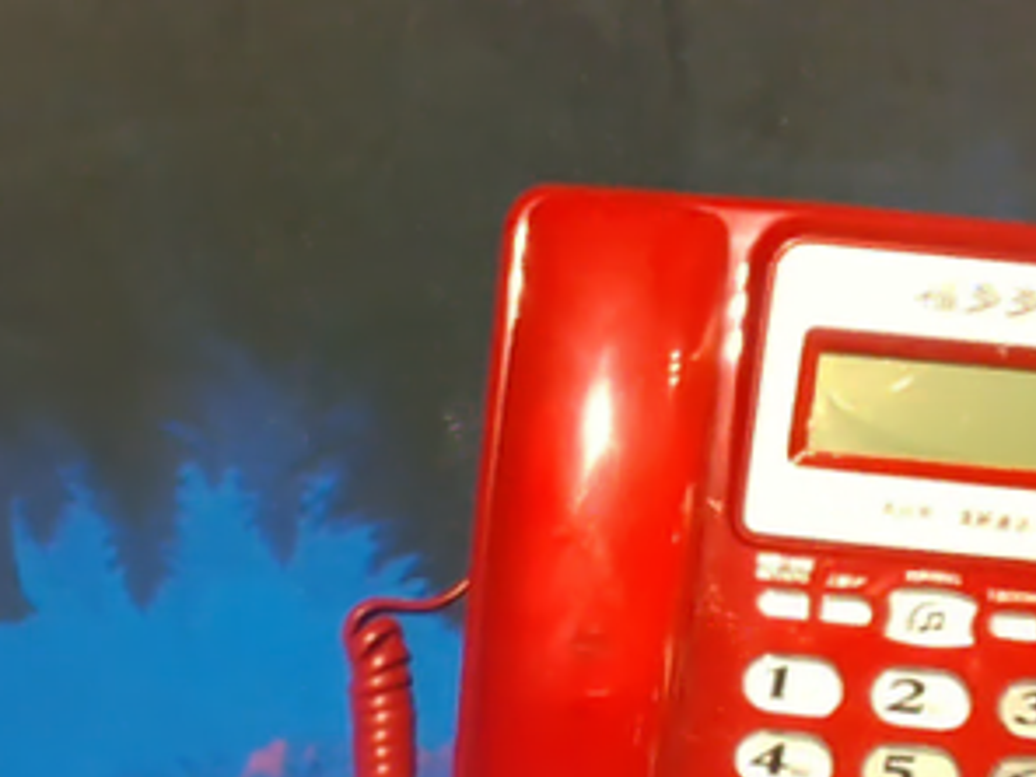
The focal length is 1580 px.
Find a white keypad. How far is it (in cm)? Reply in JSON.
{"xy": [792, 684], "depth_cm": 37.6}
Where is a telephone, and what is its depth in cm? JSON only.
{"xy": [838, 421], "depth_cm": 36.8}
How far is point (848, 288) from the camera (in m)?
0.362
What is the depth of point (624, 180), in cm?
42.6
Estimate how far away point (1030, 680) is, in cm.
37.6
